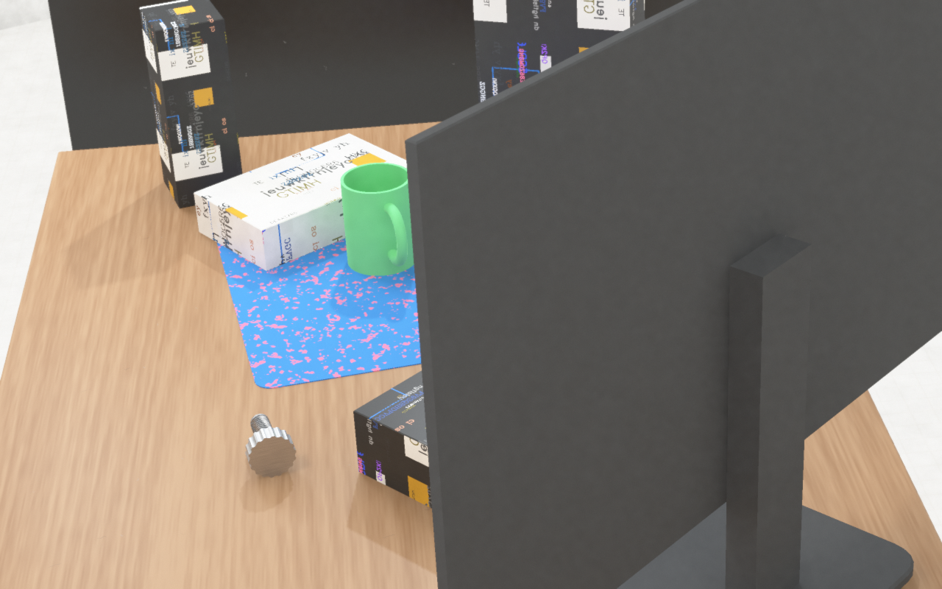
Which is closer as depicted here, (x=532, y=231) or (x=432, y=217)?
(x=432, y=217)

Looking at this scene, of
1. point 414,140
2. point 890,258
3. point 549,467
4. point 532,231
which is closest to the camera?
point 414,140

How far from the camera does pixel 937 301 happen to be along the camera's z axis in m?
1.49

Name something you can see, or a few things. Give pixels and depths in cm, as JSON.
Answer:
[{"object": "box", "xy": [191, 96], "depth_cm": 194.2}, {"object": "mug", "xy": [377, 219], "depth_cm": 181.4}]

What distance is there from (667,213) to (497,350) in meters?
0.16

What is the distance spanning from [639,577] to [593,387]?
11.26 inches

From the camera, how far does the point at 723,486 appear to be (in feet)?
4.34

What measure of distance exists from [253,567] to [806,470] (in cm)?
43.3

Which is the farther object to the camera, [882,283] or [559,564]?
[882,283]

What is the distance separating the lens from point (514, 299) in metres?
1.08

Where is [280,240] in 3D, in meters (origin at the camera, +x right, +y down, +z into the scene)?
(-0.180, -0.051, 1.860)

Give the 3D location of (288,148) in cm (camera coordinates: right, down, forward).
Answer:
(-19.6, -15.6, 210.8)

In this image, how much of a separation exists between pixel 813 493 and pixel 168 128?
783mm

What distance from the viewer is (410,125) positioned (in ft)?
7.03

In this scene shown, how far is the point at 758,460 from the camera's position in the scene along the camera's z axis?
1293 millimetres

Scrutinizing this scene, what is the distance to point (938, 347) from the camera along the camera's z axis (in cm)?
322.5

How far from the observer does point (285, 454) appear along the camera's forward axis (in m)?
1.55

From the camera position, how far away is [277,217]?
1.86m
